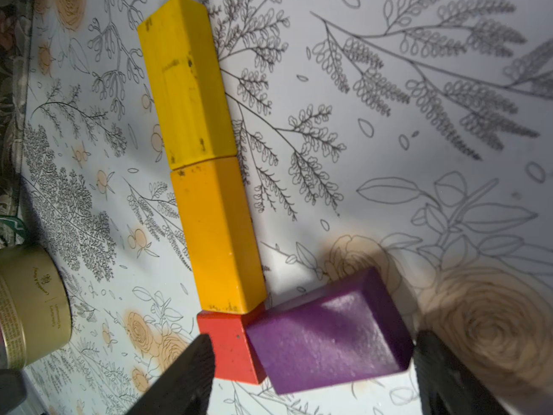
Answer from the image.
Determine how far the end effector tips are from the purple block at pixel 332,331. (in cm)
0.8
